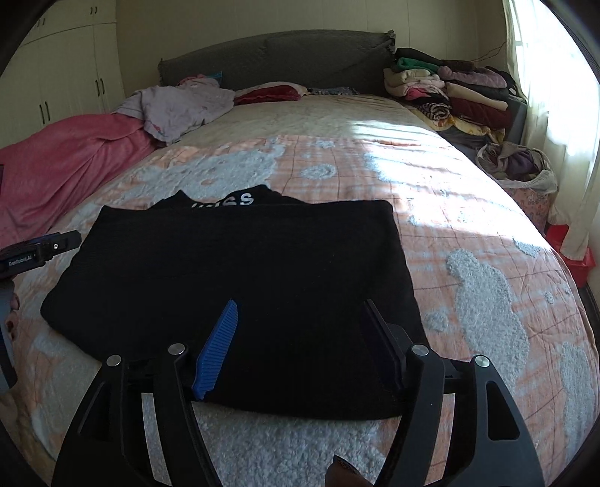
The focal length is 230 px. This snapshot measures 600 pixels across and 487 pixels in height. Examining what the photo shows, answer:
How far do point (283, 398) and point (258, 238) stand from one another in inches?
6.03

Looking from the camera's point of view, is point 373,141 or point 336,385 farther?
point 373,141

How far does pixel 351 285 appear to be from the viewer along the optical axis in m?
0.173

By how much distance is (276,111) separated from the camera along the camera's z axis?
92.0cm

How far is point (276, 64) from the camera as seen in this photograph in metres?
1.436

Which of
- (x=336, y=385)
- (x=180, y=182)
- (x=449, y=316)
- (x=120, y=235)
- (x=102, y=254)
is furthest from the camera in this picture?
(x=180, y=182)

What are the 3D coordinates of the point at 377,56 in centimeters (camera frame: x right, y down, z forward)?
(62.8, -149.3, 127.7)

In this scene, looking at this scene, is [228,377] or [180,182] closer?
[228,377]

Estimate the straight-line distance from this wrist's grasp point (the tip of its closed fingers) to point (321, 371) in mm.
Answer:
46

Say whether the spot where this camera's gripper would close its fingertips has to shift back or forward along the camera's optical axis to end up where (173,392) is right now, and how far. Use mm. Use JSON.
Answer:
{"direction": "back", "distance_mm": 79}

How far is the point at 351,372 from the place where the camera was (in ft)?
0.420

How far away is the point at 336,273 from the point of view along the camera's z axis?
185mm

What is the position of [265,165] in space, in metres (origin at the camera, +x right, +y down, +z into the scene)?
(-0.061, -0.150, 0.409)

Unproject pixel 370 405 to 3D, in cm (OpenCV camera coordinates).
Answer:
(4.3, 9.6, 10.9)

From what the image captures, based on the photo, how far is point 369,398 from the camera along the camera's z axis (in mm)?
113

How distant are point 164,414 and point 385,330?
8.4 cm

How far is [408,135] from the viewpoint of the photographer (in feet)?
1.861

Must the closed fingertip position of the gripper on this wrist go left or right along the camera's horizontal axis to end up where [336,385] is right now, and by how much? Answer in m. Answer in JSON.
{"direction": "right", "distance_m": 0.023}

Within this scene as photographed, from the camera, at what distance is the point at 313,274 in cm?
18.9

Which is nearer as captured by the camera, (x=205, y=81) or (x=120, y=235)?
(x=120, y=235)

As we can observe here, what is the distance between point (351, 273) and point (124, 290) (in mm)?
214

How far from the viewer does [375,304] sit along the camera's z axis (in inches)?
5.99

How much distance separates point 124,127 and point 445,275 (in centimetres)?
95.6

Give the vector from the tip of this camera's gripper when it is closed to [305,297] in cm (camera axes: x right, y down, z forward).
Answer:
(0.5, 0.3, 4.5)

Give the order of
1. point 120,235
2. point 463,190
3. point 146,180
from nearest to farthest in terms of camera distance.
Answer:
point 120,235 < point 463,190 < point 146,180

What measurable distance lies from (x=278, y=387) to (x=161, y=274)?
14.8cm

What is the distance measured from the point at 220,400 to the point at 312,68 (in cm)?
199.4
